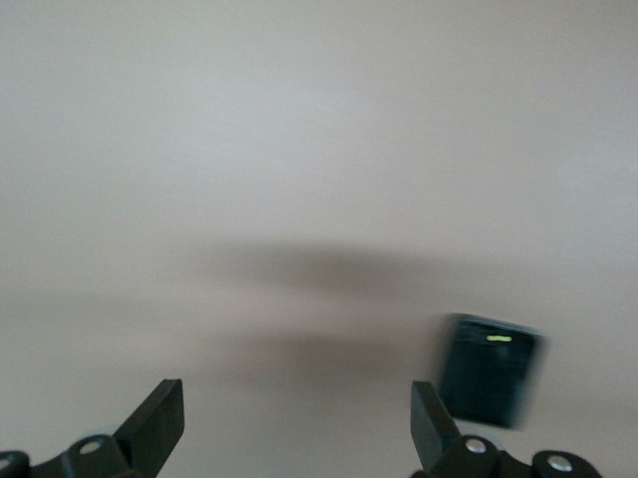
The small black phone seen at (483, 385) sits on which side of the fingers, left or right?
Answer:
right
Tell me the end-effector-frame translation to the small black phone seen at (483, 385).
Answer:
right 13.4 cm, down 5.8 cm, forward 12.5 cm
